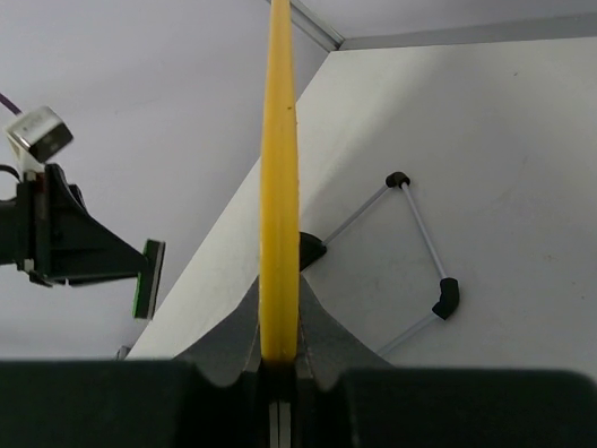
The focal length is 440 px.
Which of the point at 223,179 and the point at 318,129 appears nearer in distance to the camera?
the point at 318,129

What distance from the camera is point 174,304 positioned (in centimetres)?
76.6

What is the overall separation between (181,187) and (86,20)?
304 millimetres

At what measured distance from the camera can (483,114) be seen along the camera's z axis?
0.345 metres

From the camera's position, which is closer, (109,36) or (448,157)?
(448,157)

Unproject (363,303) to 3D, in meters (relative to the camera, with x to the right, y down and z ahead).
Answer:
(0.050, 0.062, 0.345)

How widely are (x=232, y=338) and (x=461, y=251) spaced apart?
0.236 m

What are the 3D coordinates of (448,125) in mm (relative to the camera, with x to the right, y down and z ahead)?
(126, -83, 375)

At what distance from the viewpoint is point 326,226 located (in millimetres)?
456

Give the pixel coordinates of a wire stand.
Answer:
[448, 298]

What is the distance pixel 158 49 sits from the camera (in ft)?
2.357

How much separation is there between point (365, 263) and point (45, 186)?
0.919ft

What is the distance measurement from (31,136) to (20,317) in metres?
0.574

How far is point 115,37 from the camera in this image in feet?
2.283

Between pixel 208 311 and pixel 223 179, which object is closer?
pixel 208 311

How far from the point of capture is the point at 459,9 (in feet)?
1.471

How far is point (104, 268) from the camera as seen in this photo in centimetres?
37.6

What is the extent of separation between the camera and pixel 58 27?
66.9cm
